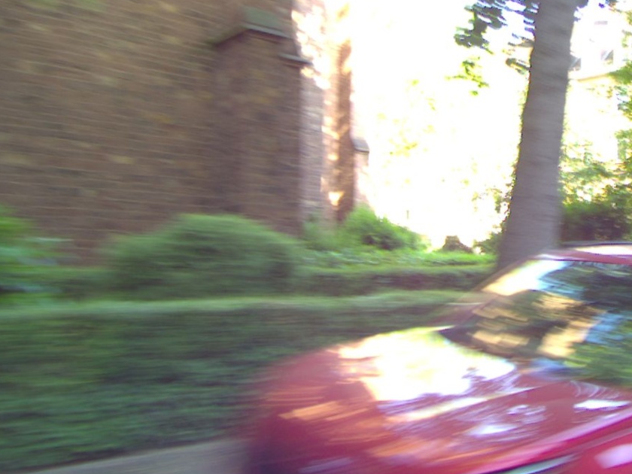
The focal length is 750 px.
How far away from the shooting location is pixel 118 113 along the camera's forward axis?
13052 mm

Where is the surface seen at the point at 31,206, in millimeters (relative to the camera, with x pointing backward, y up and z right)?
(-12292, 443, -4334)

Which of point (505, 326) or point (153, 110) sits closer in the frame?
point (505, 326)

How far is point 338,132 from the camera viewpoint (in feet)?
88.6

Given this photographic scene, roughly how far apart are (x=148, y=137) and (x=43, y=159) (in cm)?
173

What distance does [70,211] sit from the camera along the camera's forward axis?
496 inches

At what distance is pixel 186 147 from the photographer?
44.9 feet

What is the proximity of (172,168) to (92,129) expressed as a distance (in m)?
1.43

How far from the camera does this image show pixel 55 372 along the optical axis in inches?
197

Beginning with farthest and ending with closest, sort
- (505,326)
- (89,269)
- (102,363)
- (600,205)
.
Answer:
(600,205) → (89,269) → (102,363) → (505,326)

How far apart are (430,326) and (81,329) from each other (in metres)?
2.53

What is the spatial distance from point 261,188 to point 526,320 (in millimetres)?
9910

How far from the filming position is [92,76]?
12.9 metres

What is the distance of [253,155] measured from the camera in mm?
13014

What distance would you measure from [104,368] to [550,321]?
304 cm

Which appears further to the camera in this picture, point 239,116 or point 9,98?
point 239,116

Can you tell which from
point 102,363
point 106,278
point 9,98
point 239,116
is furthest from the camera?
point 239,116

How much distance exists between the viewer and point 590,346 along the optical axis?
4148 mm

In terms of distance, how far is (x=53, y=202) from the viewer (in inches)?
491

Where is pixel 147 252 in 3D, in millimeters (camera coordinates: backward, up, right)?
(-6788, -136, -1434)

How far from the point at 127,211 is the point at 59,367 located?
26.9 ft

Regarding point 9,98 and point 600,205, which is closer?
point 9,98

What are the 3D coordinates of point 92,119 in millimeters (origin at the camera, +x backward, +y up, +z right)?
(-12812, 1829, -3564)
